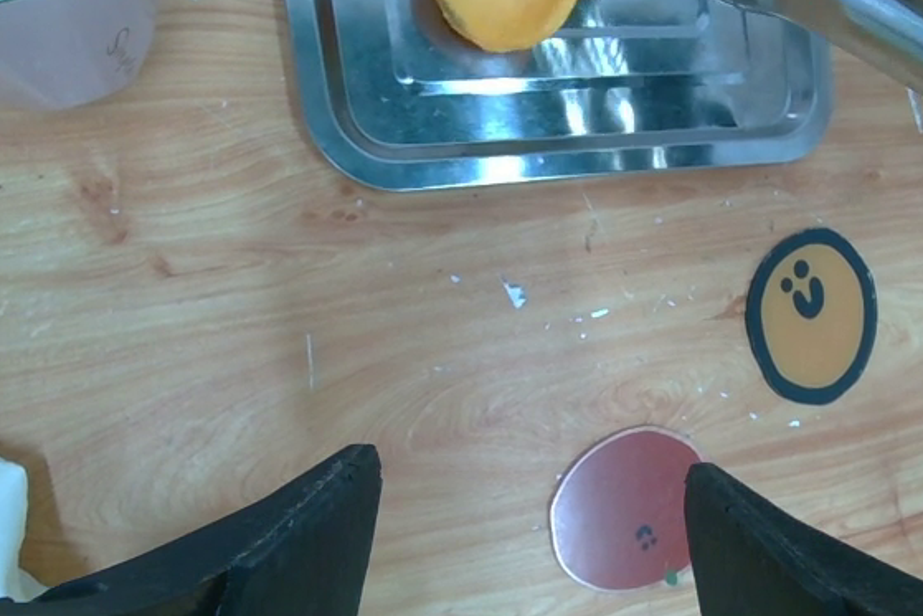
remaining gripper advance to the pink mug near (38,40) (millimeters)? ~105 millimetres
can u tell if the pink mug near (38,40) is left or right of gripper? left
